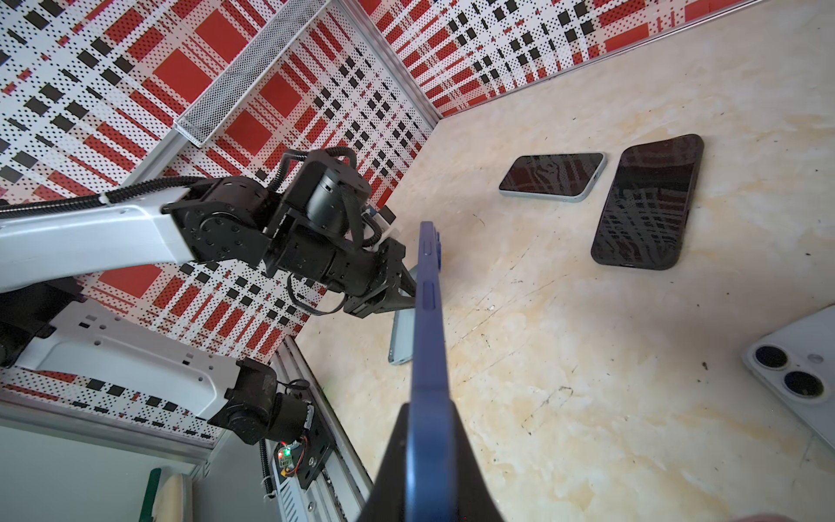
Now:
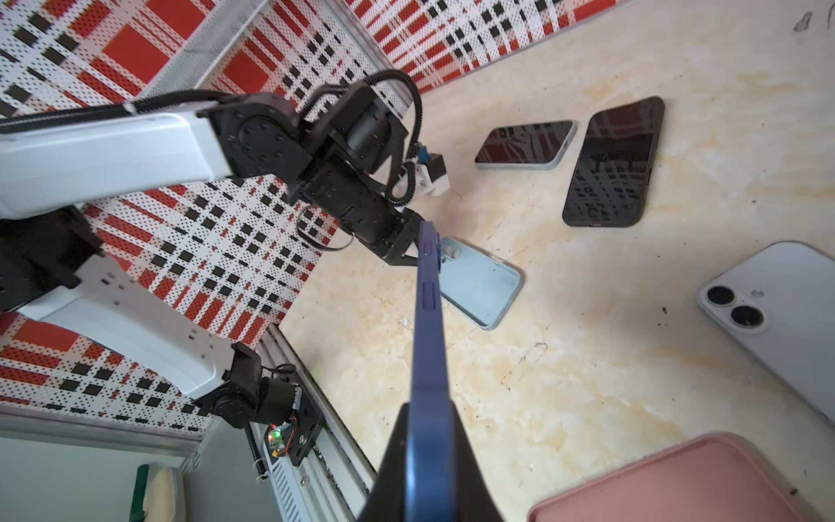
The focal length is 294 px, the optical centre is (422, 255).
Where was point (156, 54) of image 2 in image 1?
[201, 75]
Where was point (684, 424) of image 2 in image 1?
[730, 499]
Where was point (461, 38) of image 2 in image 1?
[488, 65]
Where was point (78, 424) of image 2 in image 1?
[100, 424]
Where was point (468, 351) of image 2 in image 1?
[487, 387]
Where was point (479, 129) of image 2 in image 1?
[504, 155]
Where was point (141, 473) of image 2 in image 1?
[153, 477]
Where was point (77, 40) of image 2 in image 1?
[132, 63]
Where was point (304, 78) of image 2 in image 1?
[334, 100]
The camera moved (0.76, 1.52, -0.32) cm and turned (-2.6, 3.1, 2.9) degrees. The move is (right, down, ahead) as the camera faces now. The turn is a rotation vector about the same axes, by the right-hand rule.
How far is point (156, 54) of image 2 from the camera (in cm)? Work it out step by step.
Same point in image 1: (201, 75)
Lens distortion: small, but non-square pixels can throw off triangulation
Depth: about 56.9 cm
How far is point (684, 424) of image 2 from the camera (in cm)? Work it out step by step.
Same point in image 1: (730, 499)
Lens distortion: small, but non-square pixels can throw off triangulation
Depth: about 19.9 cm
